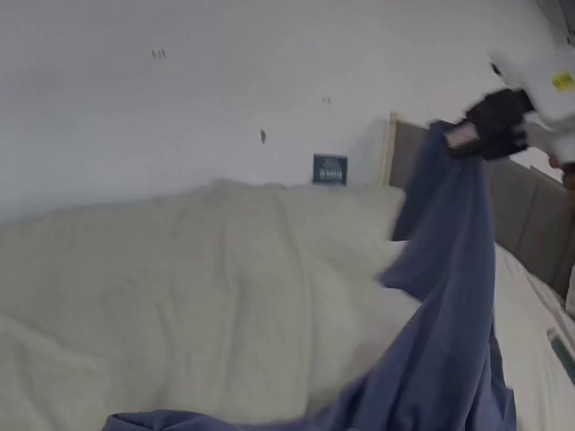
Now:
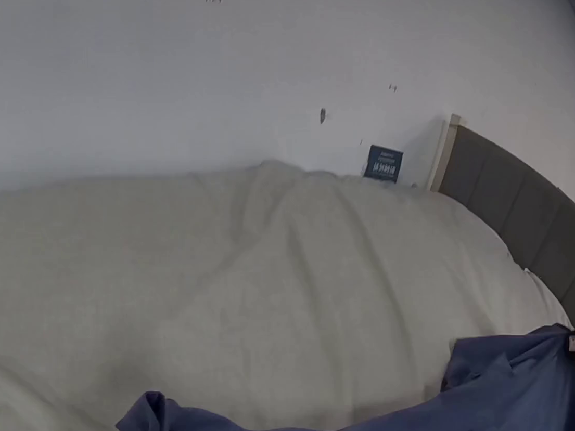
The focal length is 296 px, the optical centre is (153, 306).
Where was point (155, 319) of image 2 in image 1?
[108, 282]
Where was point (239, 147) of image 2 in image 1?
[193, 173]
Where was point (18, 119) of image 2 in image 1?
[18, 163]
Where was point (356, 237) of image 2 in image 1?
[278, 224]
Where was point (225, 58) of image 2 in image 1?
[173, 102]
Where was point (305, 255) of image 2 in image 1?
[227, 239]
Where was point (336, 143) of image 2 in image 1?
[280, 158]
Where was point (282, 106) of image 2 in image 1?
[226, 133]
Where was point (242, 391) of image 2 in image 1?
[158, 314]
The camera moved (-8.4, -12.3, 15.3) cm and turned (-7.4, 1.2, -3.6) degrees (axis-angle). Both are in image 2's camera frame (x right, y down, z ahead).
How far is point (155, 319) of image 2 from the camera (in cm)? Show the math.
Same point in image 1: (108, 282)
Lens distortion: small
Without the rotation = (108, 282) rotated by (7.4, -1.2, 3.6) degrees = (104, 240)
Disparity in y = 240 - 319 = -79 px
Pixels from centre = 240 - 306 = -66 px
Depth = (focal length * move down - pixels from centre * move ahead) / disparity = (296 * (-12.3) - (-66) * 15.3) / (-79) = (-3640.8 - (-1009.8)) / (-79) = -2631 / (-79) = 33.3 cm
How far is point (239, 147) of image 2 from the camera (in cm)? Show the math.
Same point in image 1: (193, 173)
Lens distortion: too large to triangulate
Depth ~ 71.0 cm
